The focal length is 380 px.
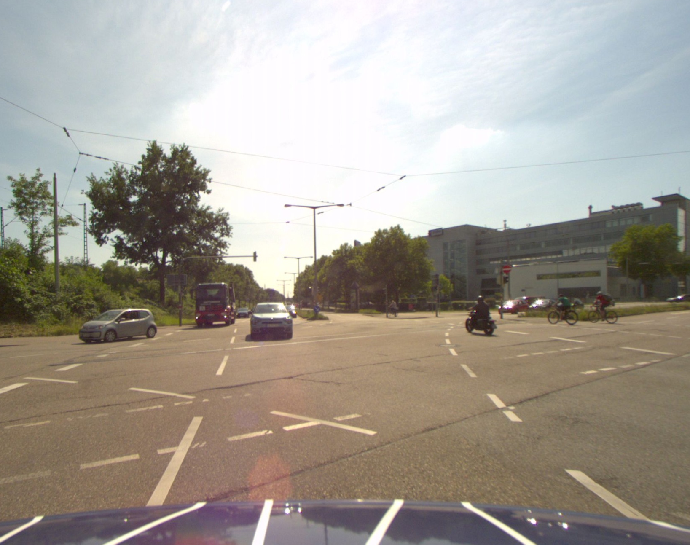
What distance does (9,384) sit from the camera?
6.77 meters

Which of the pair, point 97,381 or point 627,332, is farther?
point 627,332

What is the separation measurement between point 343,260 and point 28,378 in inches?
2701

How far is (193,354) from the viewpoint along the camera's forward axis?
37.7ft

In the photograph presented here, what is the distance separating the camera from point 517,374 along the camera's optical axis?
28.7ft

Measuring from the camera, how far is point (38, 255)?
25926mm

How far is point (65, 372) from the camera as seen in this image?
8164 millimetres

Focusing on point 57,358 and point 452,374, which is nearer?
point 452,374

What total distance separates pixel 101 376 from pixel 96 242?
3898cm

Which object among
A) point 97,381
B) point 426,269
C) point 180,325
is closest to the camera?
point 97,381

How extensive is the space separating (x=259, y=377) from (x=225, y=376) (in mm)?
785

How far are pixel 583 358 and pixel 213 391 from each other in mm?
9509

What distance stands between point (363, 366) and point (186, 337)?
456 inches

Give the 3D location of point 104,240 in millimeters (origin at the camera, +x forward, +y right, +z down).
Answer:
(39114, -27040, -3705)

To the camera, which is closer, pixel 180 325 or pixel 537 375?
pixel 537 375

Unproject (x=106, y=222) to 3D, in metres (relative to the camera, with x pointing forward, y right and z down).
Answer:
(38.24, -26.05, -5.57)

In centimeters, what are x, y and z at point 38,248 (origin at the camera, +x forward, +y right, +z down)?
(2563, -2344, -203)

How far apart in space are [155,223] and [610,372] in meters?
45.4

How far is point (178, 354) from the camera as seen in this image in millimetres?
11543

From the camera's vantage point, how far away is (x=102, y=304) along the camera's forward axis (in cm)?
2198

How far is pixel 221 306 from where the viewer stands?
25.7m

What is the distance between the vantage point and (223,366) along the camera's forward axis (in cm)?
933

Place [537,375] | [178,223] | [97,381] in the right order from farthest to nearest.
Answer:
[178,223] > [537,375] > [97,381]
